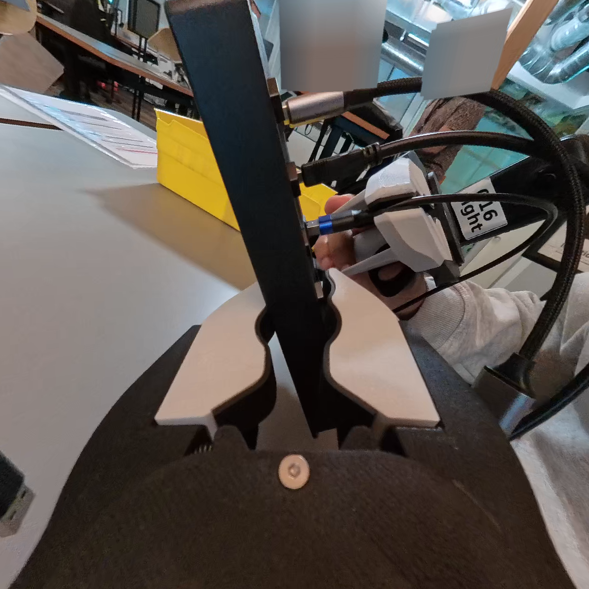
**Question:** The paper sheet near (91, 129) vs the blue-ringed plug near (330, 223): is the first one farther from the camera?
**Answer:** yes

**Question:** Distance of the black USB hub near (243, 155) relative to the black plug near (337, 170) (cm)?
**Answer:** approximately 4.4cm

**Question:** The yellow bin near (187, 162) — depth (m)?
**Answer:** approximately 0.394m

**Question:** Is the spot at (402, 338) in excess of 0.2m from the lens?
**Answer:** no

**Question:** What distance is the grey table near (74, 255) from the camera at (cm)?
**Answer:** approximately 23.4cm

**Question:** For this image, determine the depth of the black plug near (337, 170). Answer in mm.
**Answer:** approximately 103mm

